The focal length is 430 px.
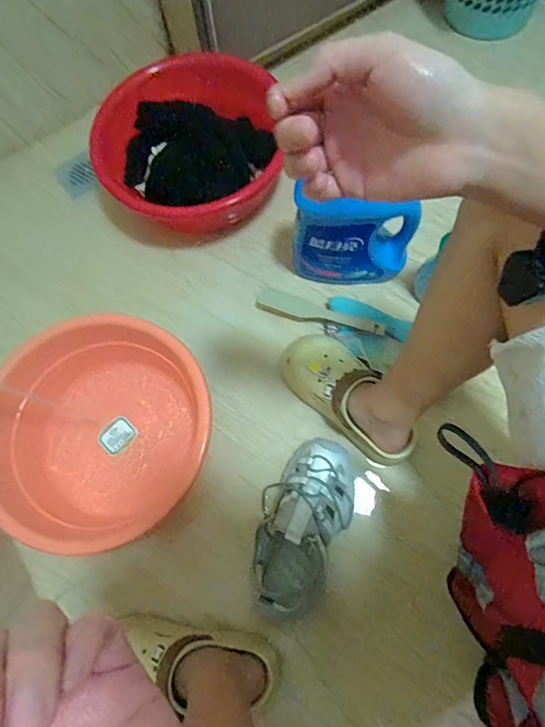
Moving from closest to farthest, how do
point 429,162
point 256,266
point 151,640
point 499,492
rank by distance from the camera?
point 429,162 < point 499,492 < point 151,640 < point 256,266

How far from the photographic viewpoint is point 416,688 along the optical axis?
579 millimetres

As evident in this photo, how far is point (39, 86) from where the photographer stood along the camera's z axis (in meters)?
0.844

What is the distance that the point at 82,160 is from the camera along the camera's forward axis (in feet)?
2.965

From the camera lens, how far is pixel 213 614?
62.0 cm

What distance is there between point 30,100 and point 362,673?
1.146 m

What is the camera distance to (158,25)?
2.876 feet

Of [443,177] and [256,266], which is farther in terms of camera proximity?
[256,266]

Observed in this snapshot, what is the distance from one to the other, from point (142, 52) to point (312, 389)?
785mm

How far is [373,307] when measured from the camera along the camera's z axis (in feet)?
2.489

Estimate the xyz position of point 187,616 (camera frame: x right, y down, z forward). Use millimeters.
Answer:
(-122, 365, 625)

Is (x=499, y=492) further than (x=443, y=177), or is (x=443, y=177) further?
(x=499, y=492)

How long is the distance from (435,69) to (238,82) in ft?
2.257

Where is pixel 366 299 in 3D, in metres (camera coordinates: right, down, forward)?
(0.167, -0.113, 0.770)

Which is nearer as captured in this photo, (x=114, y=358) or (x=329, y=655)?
(x=329, y=655)

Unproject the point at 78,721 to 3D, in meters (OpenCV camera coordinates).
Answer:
(-0.066, 0.121, 0.147)

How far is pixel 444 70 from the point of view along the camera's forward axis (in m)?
0.211

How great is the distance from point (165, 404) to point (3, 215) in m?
0.553

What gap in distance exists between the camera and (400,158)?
0.792 ft

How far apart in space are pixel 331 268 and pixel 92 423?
48.2 centimetres

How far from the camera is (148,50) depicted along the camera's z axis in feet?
2.941

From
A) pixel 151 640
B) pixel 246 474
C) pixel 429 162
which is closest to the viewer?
pixel 429 162

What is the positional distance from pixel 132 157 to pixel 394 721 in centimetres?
97.4
